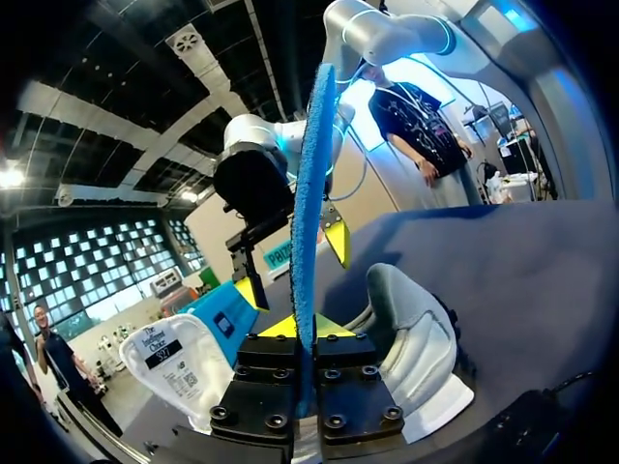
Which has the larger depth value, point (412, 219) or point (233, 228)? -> point (233, 228)
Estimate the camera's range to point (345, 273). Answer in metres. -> 0.53 m
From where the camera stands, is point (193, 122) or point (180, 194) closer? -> point (193, 122)
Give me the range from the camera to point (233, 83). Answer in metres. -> 4.13 m
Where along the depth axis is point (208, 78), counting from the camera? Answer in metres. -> 3.53 m
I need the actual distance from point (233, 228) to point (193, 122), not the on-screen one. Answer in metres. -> 4.67 m
